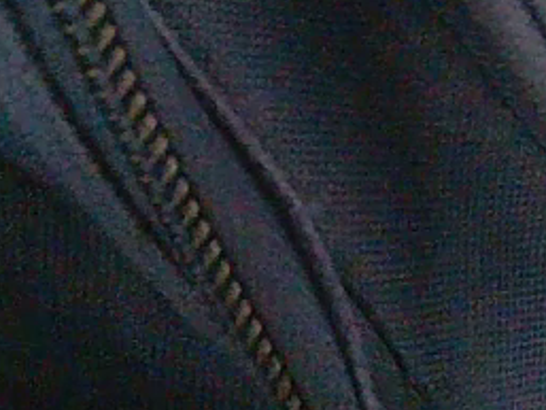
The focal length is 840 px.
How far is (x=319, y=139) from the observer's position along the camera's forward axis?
0.311 feet

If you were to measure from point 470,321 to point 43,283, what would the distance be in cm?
5.0

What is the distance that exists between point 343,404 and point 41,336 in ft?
0.139

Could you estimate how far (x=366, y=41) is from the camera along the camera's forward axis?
9.2 centimetres

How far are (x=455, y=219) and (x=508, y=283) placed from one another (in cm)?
1.0

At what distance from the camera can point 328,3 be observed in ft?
0.301

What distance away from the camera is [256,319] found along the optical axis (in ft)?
0.233

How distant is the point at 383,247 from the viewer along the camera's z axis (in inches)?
3.87

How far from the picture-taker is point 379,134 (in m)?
0.096

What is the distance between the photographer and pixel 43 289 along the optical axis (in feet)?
0.322

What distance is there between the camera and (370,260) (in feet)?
0.323

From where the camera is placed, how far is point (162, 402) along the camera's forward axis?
102 mm

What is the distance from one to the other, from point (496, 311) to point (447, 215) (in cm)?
1.3

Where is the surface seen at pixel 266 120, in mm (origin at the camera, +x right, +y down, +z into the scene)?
(-1, -9, 93)

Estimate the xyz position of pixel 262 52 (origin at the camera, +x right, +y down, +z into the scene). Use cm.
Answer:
(-0.1, -1.7, 9.2)

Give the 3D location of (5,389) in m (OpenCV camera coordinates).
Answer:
(-0.031, 0.021, 0.102)
